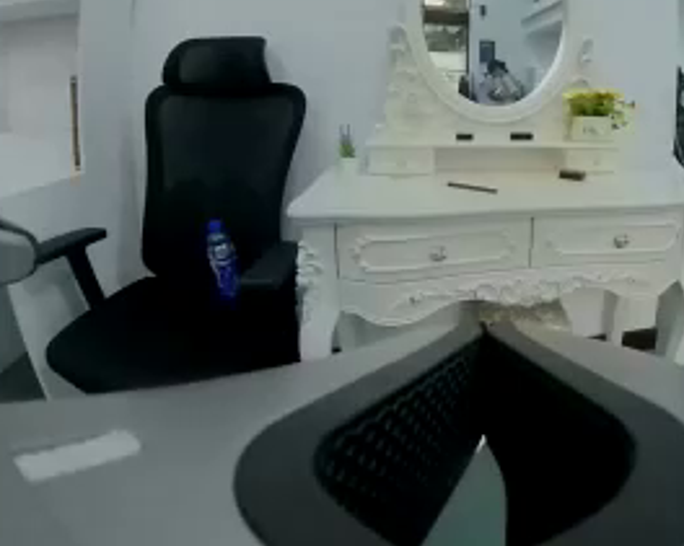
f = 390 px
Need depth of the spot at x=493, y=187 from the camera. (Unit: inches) 32.4 inches
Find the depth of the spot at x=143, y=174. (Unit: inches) 49.9 inches
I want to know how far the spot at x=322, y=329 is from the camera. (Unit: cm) 85.7 centimetres
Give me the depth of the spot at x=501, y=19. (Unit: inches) 32.5 inches
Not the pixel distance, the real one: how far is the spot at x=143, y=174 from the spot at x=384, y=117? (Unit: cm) 79.6 centimetres
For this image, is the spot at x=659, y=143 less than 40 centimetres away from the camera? nope
